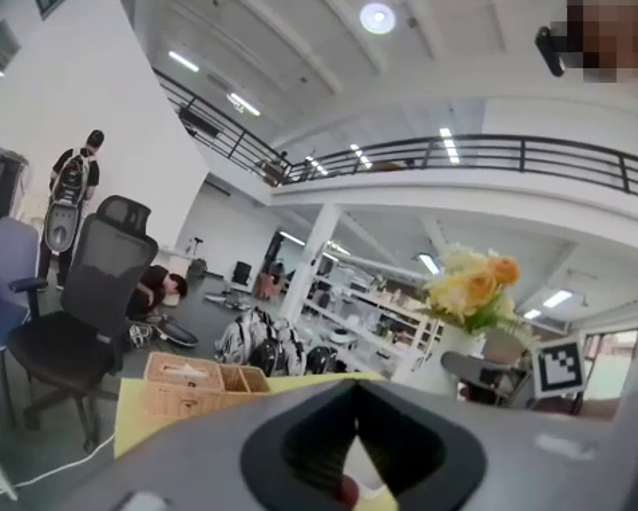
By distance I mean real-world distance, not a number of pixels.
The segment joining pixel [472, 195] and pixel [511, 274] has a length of 2.24 metres.
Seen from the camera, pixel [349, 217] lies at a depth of 4.37 metres.
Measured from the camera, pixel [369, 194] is 2.82 metres away.
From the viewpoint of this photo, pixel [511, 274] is 0.17 metres away.
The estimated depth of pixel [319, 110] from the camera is 5.64 metres.
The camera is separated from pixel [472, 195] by 1.78 metres.
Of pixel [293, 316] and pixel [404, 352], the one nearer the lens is pixel [404, 352].
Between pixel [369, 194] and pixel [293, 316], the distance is 2.23 metres.
